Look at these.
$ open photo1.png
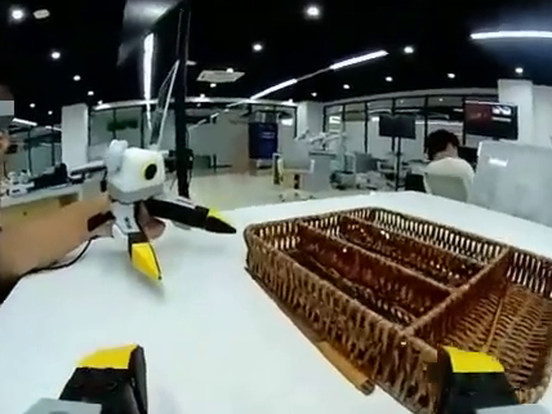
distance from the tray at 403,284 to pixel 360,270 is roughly 2 inches
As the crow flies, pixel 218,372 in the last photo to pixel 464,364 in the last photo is 7 inches.
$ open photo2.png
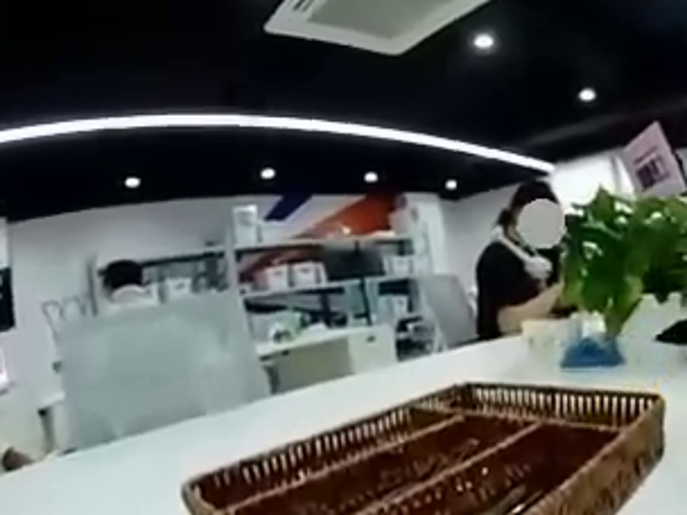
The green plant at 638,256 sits 26 inches from the camera.
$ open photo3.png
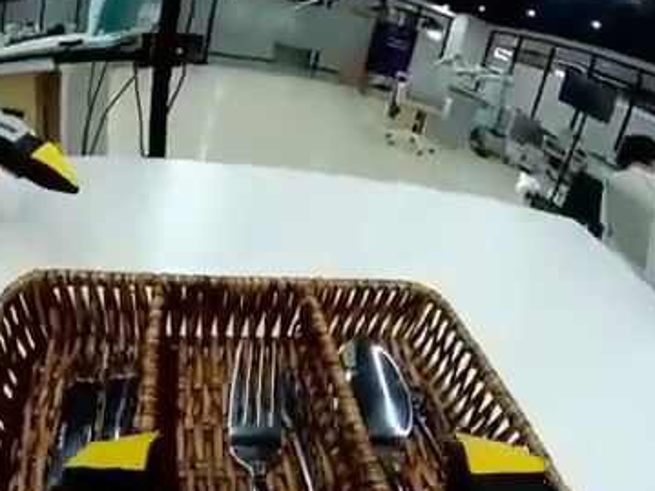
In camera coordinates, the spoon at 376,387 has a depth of 7 inches.
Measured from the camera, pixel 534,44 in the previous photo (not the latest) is 125 inches away.
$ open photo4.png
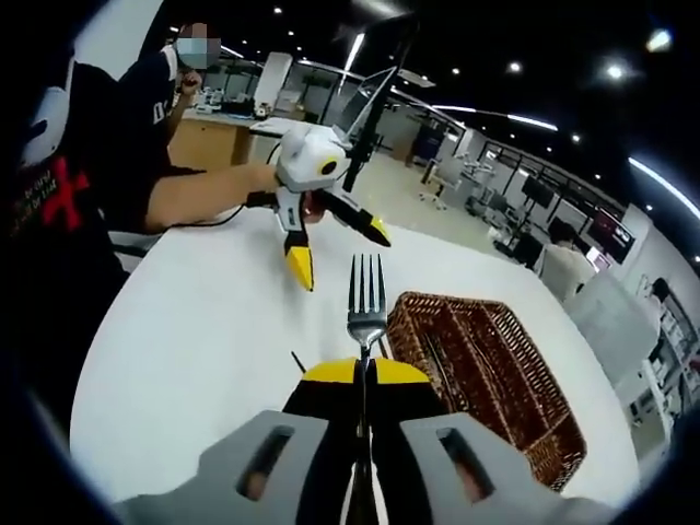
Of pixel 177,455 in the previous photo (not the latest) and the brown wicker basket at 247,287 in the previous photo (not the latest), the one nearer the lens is pixel 177,455 in the previous photo (not the latest).
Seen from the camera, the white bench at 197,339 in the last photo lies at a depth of 7 inches.
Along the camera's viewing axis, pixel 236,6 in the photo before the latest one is 187 inches out.
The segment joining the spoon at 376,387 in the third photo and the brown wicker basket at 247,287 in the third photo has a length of 3 inches.
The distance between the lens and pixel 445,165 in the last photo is 157 inches.
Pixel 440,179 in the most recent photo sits 158 inches from the camera.
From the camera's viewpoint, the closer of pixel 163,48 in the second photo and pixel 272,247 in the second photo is pixel 163,48 in the second photo.
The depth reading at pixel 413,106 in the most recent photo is 192 inches.
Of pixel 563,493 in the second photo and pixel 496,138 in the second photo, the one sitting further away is pixel 496,138 in the second photo.
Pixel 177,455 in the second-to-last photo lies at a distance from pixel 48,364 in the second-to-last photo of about 4 inches.
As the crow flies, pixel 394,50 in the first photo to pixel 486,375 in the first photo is 198 inches.
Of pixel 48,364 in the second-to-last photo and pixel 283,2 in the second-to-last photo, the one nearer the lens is pixel 48,364 in the second-to-last photo.
